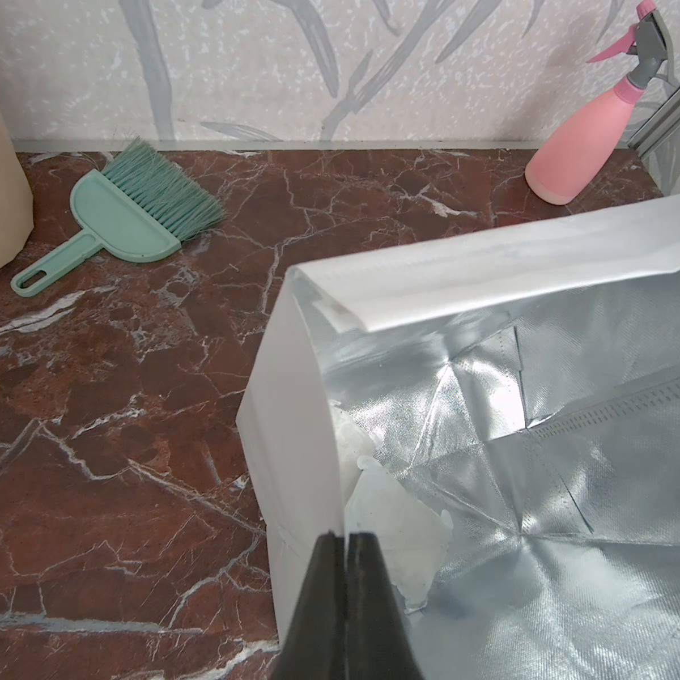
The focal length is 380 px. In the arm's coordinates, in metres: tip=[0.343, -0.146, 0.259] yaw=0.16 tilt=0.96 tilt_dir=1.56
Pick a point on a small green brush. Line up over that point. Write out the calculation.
Small green brush: pixel (140, 206)
Spot straight below the gripper: (276, 547)
Error right in the picture ≈ -0.165 m
Error up in the picture ≈ 0.293 m
Picture right, in the arm's axes = (cos(yaw), sin(yaw)) = (cos(0.16), sin(0.16)) = (0.987, 0.159)
Picture up, in the arm's axes = (-sin(yaw), cos(yaw)) = (-0.159, 0.987)
Move = error right × picture right + error up × picture up = -0.165 × (0.987, 0.159) + 0.293 × (-0.159, 0.987) = (-0.209, 0.263) m
Target = tip + move = (0.343, -0.146) + (-0.209, 0.263) = (0.134, 0.117) m
Length of the move = √((-0.209)² + 0.263²) = 0.336 m
Already lined up (within 0.02 m)? 0.336 ≥ 0.02, so no
